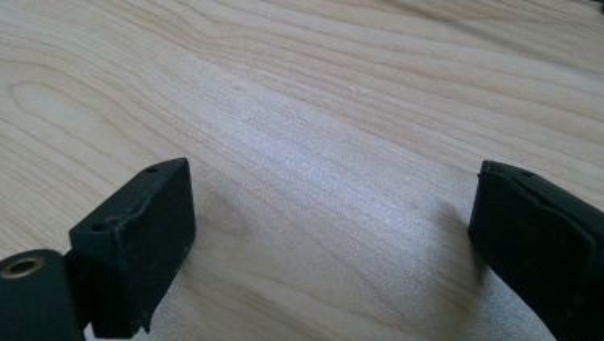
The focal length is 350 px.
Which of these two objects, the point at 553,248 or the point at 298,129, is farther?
the point at 298,129

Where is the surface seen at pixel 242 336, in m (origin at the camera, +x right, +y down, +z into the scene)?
(-0.015, 0.042, 0.089)

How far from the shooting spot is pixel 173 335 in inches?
3.50

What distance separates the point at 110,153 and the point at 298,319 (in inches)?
3.10

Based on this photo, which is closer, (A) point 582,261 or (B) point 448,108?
(A) point 582,261

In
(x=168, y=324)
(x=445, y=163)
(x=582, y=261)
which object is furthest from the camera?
(x=445, y=163)

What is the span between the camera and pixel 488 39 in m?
0.135

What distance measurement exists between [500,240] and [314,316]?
49 millimetres

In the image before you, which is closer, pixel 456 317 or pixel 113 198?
pixel 113 198

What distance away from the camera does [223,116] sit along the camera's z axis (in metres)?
0.119

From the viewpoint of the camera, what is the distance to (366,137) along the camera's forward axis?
0.379ft

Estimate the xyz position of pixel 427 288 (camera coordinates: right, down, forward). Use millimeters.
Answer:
(34, 32, 94)

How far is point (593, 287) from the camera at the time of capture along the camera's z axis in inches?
2.36

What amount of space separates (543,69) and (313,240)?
107 mm

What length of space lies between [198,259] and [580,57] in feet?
0.506

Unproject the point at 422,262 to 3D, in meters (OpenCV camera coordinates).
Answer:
(0.034, 0.026, 0.097)

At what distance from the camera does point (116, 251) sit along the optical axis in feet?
0.198

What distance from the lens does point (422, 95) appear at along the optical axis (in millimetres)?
123

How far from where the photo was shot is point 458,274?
0.096 metres

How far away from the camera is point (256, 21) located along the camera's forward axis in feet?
0.456

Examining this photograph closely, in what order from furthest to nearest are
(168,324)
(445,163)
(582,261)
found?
(445,163), (168,324), (582,261)

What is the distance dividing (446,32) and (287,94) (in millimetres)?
69

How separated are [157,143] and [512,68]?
130 mm
